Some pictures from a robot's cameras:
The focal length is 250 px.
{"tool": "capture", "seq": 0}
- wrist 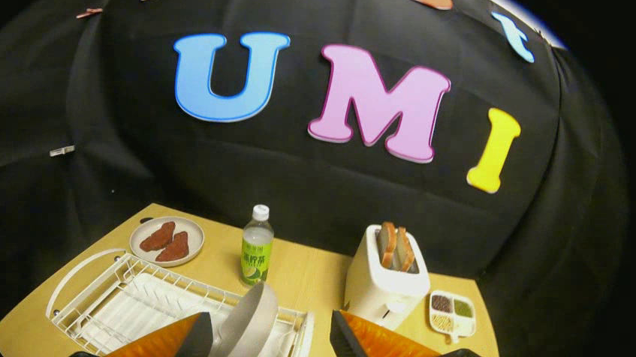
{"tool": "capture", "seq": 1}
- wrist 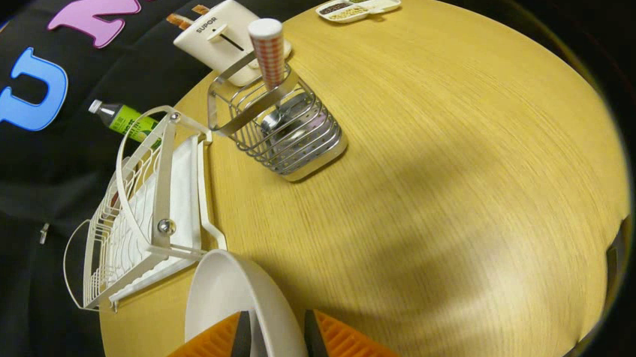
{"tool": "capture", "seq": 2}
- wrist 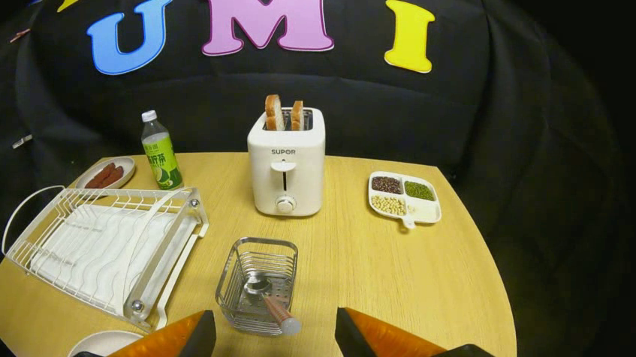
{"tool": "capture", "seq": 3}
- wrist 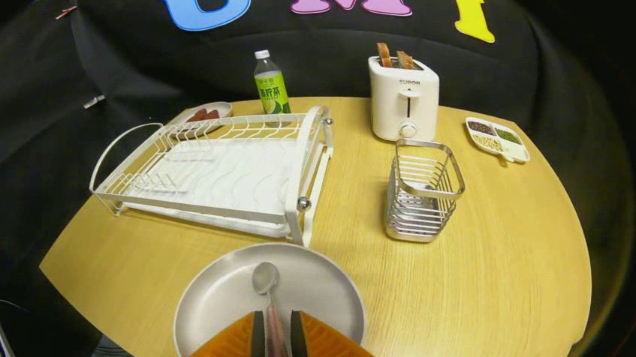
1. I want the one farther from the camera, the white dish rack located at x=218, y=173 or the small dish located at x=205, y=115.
The small dish is the more distant one.
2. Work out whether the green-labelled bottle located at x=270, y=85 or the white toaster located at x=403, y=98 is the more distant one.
My answer is the green-labelled bottle.
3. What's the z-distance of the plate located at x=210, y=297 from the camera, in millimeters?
About 220 mm.
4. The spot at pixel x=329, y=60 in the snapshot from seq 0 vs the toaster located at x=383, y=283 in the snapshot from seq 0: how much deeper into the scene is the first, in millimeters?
Approximately 210 mm.
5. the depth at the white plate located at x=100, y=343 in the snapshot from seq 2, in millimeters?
Approximately 149 mm.
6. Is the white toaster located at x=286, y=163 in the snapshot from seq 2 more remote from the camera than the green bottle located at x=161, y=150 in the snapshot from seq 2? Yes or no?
no
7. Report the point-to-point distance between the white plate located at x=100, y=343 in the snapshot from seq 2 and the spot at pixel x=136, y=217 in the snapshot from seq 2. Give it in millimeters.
That's roughly 279 mm.
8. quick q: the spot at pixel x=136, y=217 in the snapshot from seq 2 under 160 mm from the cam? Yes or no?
no
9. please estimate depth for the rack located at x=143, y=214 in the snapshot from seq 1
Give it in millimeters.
Roughly 351 mm from the viewpoint.
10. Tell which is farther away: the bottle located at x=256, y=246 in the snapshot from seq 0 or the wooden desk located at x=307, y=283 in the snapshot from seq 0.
It's the wooden desk.
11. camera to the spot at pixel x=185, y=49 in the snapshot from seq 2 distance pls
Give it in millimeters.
Around 517 mm.
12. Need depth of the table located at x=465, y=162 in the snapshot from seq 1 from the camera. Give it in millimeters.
It's roughly 163 mm from the lens.
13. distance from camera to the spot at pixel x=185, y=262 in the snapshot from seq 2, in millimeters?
312 mm from the camera.
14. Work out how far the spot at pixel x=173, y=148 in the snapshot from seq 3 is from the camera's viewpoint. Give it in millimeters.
509 mm, roughly.
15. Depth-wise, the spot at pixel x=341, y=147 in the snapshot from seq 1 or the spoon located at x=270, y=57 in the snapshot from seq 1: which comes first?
The spoon located at x=270, y=57 in the snapshot from seq 1 is closer to the camera.
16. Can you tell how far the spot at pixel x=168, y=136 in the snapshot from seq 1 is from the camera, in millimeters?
The spot at pixel x=168, y=136 in the snapshot from seq 1 sits about 265 mm away.
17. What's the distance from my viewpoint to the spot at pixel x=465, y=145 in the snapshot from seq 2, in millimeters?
Looks like 789 mm.
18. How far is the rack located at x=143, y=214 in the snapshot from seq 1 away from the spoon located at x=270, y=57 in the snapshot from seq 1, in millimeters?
I'd say 402 mm.
